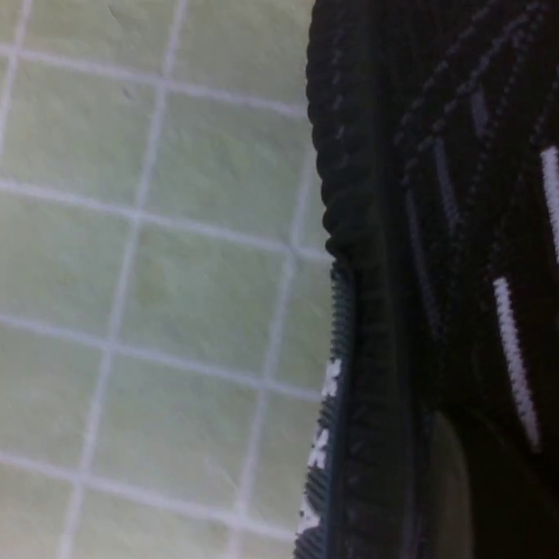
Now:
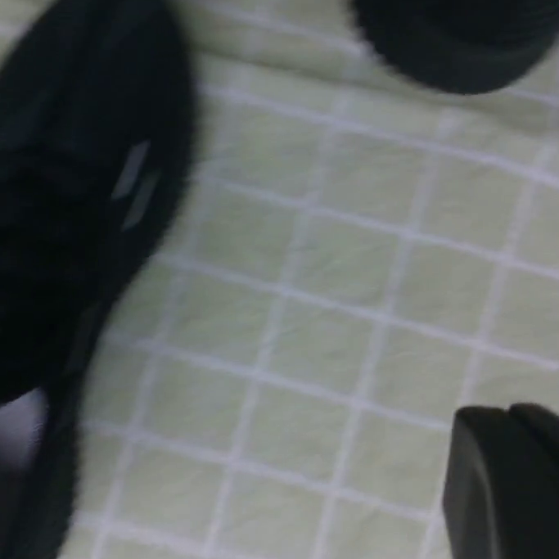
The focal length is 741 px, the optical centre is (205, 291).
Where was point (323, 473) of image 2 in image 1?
out of view
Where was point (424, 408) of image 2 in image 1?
out of view
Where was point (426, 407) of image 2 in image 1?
out of view
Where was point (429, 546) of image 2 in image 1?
out of view
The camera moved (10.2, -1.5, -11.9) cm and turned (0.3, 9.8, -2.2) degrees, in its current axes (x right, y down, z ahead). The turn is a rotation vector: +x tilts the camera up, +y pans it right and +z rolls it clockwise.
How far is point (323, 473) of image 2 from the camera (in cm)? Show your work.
Same point in image 1: out of view, so can't triangulate
Depth by eye ≈ 34.7 cm
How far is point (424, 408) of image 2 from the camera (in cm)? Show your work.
Same point in image 1: out of view, so can't triangulate
Depth by eye ≈ 35.0 cm
